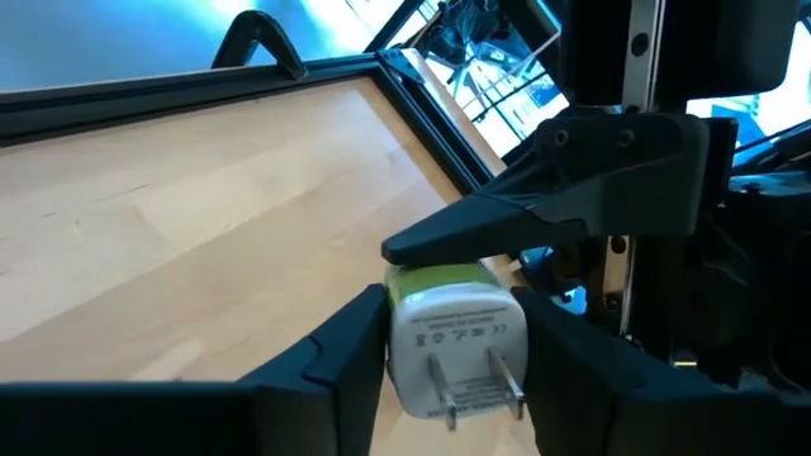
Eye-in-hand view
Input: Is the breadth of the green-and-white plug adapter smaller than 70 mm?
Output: yes
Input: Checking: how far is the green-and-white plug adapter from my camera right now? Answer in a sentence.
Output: The image puts the green-and-white plug adapter at a depth of 87 mm.
